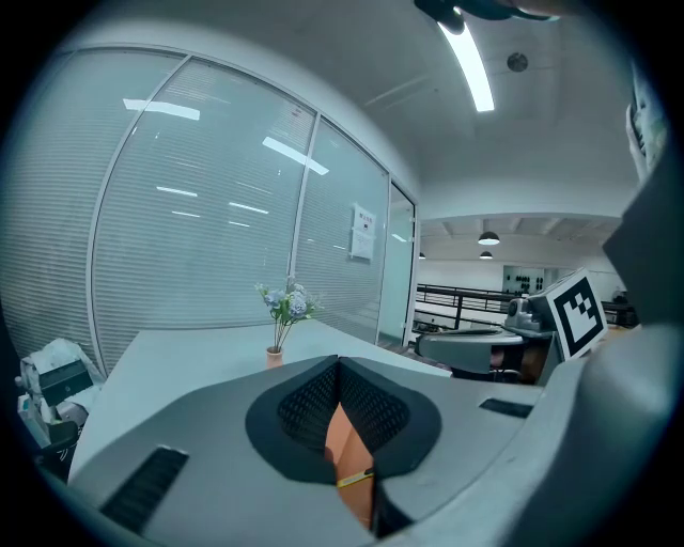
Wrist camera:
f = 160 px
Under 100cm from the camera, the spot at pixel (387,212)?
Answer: No
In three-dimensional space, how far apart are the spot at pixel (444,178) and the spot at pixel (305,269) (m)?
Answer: About 2.869m
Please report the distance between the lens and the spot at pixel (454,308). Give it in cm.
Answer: About 244.4cm
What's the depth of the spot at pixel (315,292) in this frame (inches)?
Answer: About 45.0in
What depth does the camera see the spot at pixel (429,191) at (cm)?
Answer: About 248.9cm
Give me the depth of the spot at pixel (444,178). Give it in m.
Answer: About 2.301m
